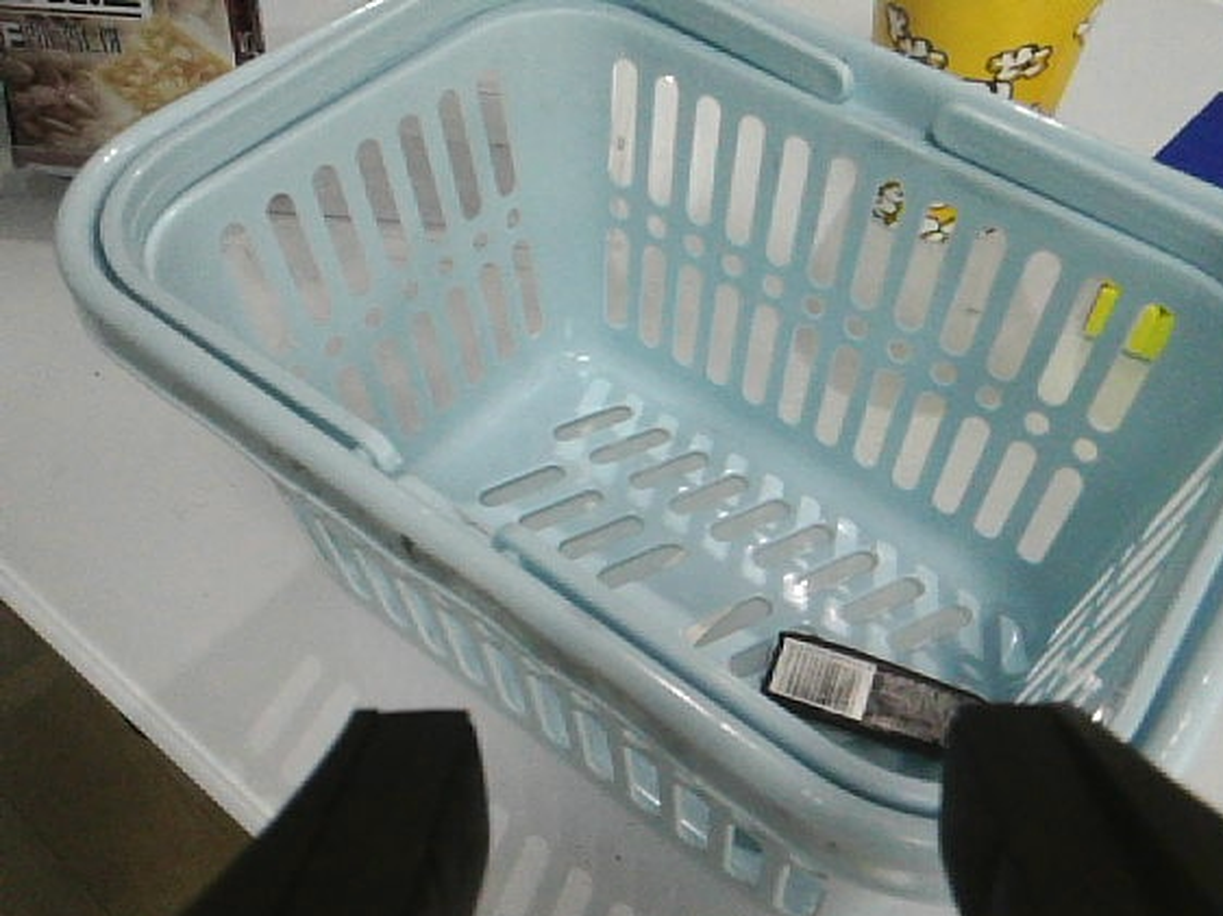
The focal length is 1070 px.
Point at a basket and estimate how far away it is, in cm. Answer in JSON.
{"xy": [649, 336], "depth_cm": 48.1}
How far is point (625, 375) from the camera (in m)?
0.498
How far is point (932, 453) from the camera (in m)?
0.419
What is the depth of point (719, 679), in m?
0.214
